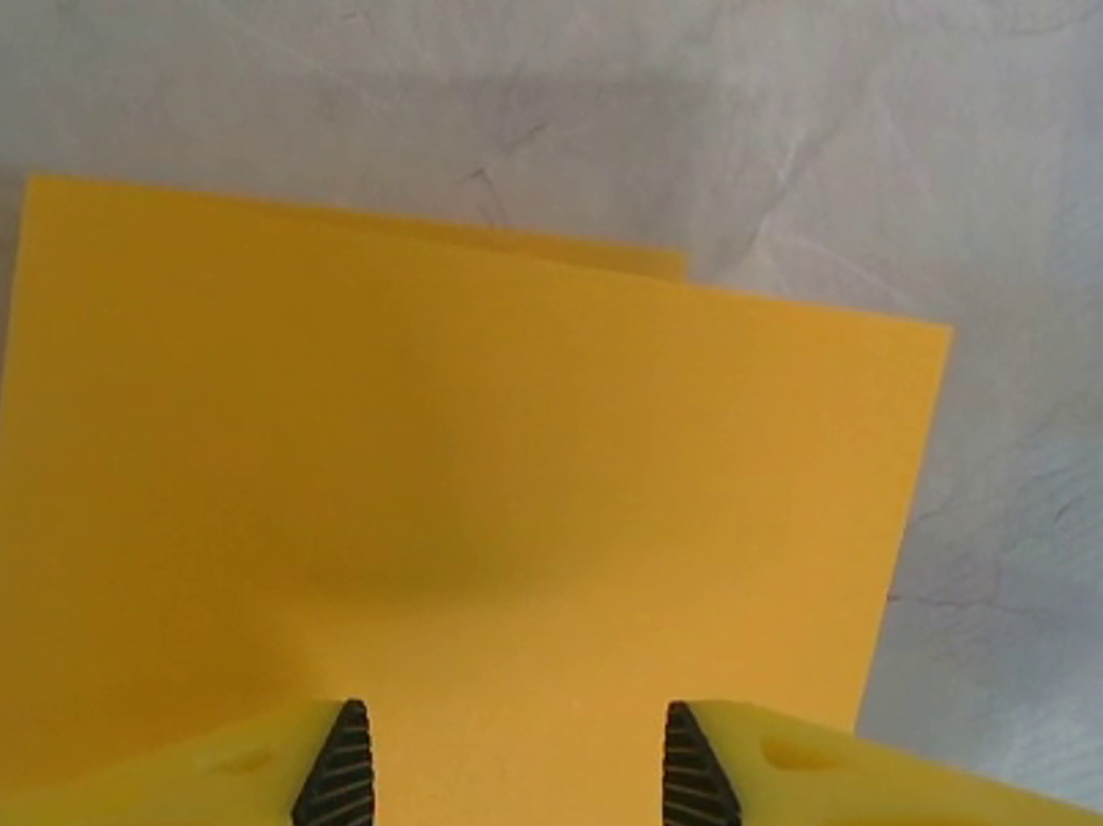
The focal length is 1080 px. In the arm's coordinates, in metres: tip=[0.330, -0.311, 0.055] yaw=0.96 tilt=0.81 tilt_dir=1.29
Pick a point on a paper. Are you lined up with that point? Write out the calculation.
Paper: at (502, 496)
Going straight down, the gripper lands at: (426, 702)
Gap right in the picture ≈ 0.007 m
Gap up in the picture ≈ 0.020 m
Picture right, in the arm's axes = (cos(yaw), sin(yaw)) = (cos(0.96), sin(0.96)) = (0.574, 0.819)
Picture up, in the arm's axes = (-sin(yaw), cos(yaw)) = (-0.819, 0.574)
Move = gap right · picture right + gap up · picture up = 0.007 · (0.574, 0.819) + 0.020 · (-0.819, 0.574) = (-0.012, 0.017) m
Target = tip + move = (0.330, -0.311) + (-0.012, 0.017) = (0.318, -0.294) m
Length of the move = √((-0.012)² + 0.017²) = 0.021 m
Lined up (within 0.02 m)? 0.021 ≥ 0.02, so no
